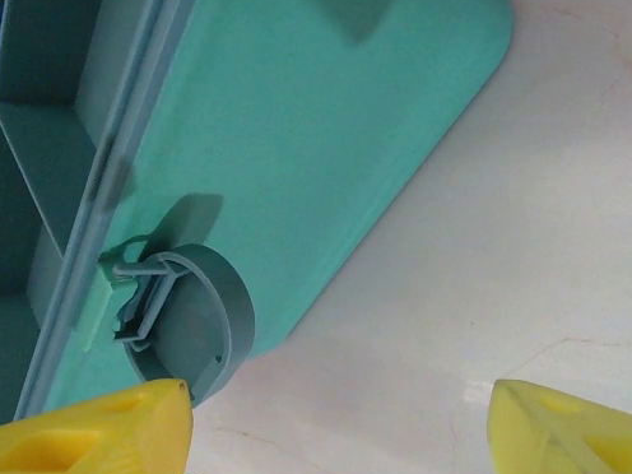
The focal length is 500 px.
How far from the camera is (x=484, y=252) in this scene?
0.604ft

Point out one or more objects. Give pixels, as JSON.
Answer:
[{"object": "case", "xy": [311, 75]}]

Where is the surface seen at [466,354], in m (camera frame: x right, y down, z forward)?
(0.059, 0.046, 0.194)

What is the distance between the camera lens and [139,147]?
4.07 inches

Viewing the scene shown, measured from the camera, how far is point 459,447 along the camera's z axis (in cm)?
20.1

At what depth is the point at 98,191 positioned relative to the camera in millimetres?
108

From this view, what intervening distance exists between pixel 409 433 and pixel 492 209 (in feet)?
0.35

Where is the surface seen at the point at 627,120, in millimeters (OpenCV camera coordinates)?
(95, -35, 147)

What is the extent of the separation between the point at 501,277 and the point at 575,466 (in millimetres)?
125

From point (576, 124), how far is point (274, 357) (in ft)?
0.62

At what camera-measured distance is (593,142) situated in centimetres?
15.4

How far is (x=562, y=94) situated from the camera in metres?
0.16

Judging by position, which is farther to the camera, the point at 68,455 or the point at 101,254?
the point at 101,254

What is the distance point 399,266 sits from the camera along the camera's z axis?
212 millimetres

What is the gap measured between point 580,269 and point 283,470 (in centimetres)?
19.9

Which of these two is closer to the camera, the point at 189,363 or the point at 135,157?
the point at 135,157

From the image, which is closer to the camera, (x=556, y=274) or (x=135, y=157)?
(x=135, y=157)

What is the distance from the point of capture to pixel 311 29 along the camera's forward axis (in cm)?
11.0
